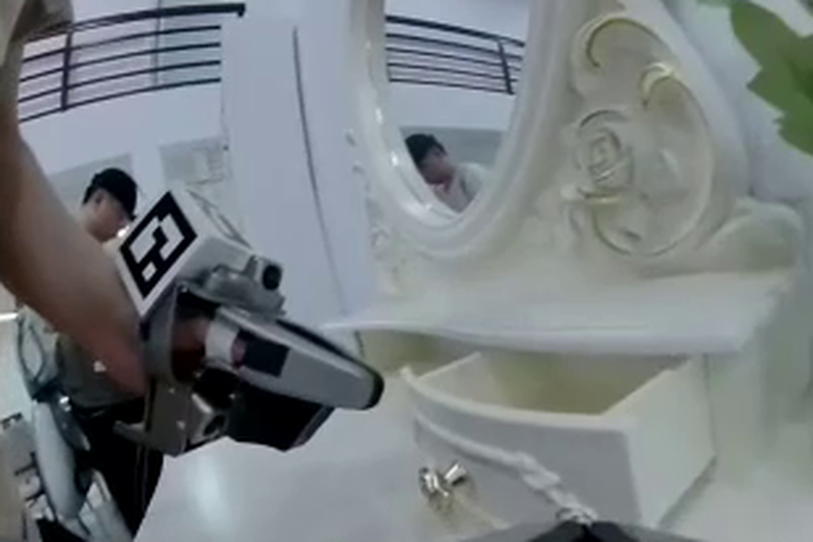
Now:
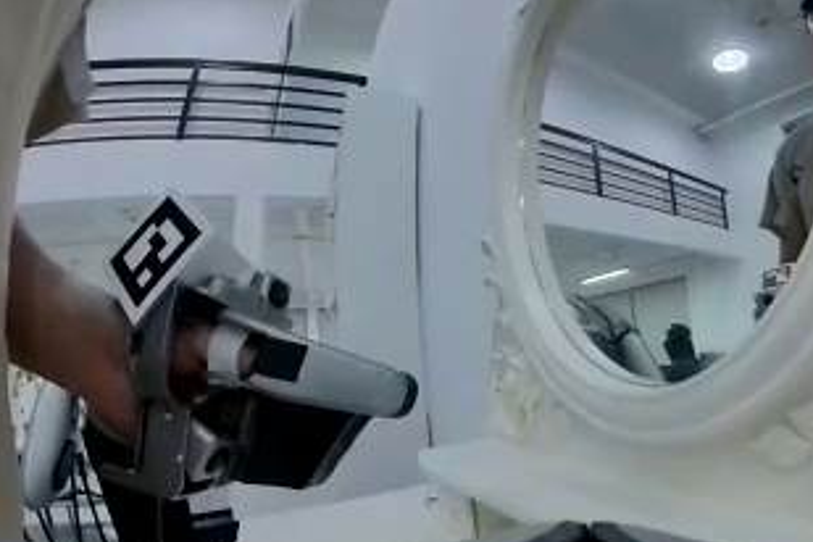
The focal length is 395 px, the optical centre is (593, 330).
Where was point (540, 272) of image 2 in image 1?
[393, 148]
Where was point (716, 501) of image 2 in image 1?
[511, 288]
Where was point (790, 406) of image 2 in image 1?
[532, 198]
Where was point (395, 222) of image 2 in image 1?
[285, 141]
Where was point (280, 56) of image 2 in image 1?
[153, 0]
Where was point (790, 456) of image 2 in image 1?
[541, 236]
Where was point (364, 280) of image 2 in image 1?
[264, 201]
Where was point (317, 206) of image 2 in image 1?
[211, 145]
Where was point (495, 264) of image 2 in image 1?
[358, 151]
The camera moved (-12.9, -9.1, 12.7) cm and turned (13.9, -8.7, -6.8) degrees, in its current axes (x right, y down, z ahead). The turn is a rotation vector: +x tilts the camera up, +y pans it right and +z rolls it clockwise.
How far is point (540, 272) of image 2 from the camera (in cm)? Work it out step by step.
Same point in image 1: (393, 148)
Lens distortion: too large to triangulate
Depth by eye: about 54.1 cm
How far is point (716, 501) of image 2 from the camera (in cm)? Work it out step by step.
Same point in image 1: (511, 288)
Lens distortion: too large to triangulate
Depth by eye: about 31.2 cm
